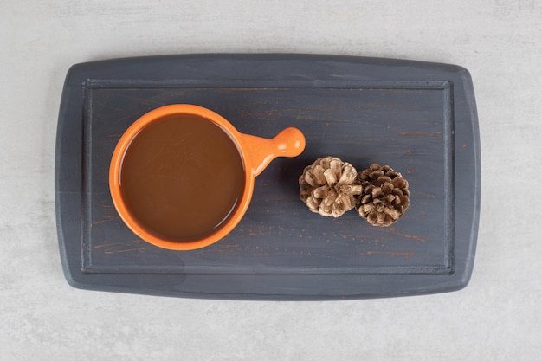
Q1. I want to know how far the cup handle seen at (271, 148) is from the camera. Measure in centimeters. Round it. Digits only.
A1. 58

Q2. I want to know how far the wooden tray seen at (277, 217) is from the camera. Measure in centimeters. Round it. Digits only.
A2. 64

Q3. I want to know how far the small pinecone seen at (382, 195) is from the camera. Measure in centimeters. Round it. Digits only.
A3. 60

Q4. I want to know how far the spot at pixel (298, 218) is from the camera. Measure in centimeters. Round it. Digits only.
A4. 64

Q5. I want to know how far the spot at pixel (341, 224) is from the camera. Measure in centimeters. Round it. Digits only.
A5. 64

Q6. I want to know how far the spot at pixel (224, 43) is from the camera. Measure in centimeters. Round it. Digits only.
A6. 68

